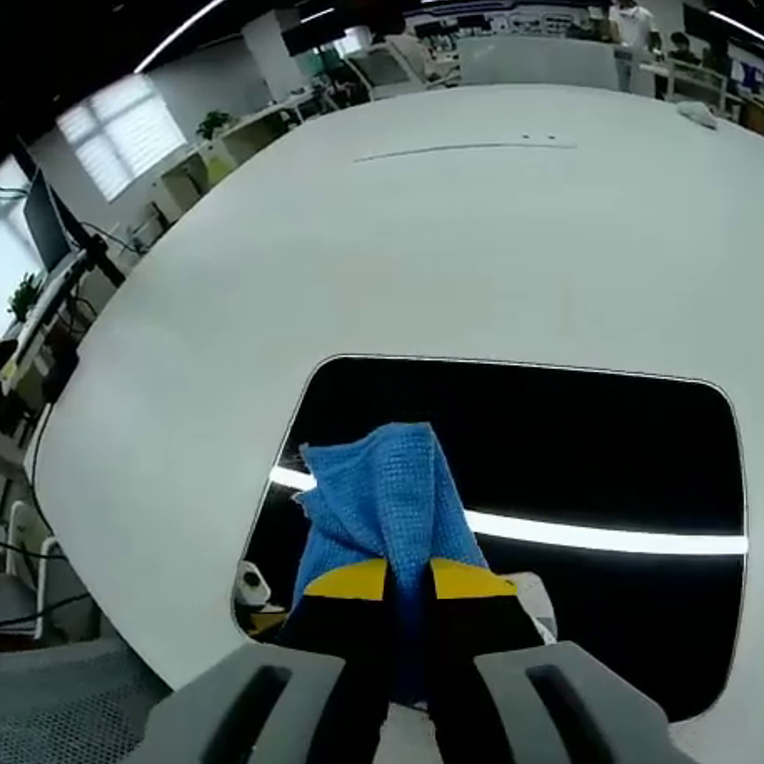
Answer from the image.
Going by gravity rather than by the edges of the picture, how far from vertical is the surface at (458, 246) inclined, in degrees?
90
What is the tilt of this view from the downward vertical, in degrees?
39
